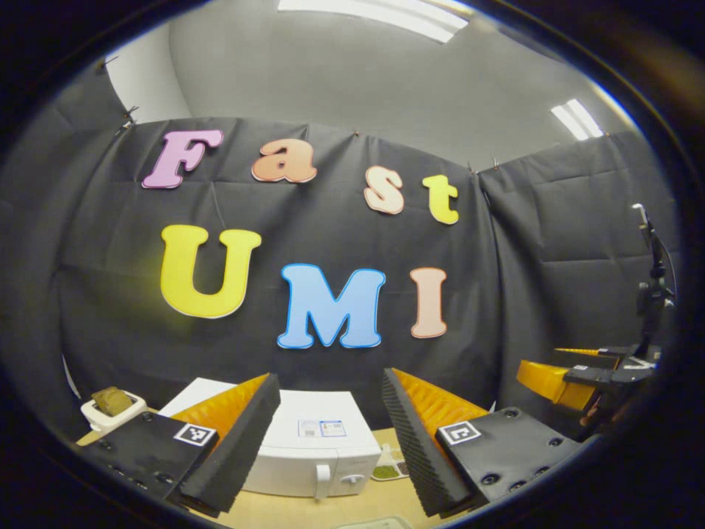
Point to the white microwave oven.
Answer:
(316, 452)

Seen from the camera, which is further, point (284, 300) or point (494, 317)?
point (494, 317)

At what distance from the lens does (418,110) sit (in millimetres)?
1674

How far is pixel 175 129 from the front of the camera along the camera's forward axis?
0.669m

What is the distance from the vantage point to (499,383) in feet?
2.608

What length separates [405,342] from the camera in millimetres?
847

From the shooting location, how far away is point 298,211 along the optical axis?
0.826 meters

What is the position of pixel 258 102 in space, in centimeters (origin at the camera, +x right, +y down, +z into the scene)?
(-90.7, -190.9, 171.8)

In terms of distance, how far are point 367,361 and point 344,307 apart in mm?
244

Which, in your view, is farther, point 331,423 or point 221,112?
point 221,112

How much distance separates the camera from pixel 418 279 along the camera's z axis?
920 millimetres

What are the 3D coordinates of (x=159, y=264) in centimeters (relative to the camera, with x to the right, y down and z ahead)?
(-63.2, -0.3, 58.3)

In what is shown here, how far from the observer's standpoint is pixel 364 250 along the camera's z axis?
884 mm

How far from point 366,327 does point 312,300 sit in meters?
0.225

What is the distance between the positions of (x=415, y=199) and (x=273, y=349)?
937 millimetres

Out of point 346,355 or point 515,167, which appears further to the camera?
point 515,167

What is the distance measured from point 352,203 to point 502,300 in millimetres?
854

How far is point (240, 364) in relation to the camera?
631 millimetres
